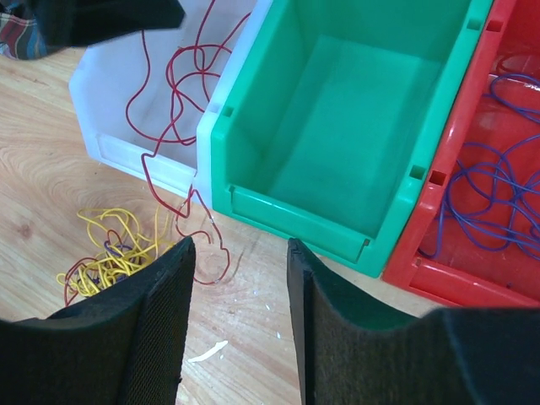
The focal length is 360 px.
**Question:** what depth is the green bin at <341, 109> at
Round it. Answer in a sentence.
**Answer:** The estimated depth of the green bin at <341, 109> from the camera is 28 centimeters.

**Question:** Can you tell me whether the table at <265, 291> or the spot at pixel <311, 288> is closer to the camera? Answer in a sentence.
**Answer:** The nearer to the camera, of the table at <265, 291> and the spot at pixel <311, 288>, is the spot at pixel <311, 288>.

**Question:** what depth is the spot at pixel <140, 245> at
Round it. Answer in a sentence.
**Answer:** The distance between the lens and the spot at pixel <140, 245> is 30 centimeters.

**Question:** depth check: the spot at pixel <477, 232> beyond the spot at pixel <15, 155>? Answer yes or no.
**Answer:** No.

